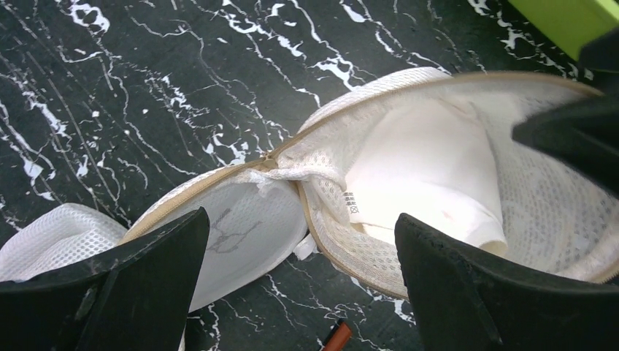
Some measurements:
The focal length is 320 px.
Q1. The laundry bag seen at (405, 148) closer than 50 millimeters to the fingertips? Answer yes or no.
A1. No.

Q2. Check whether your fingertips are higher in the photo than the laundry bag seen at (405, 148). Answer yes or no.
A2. No.

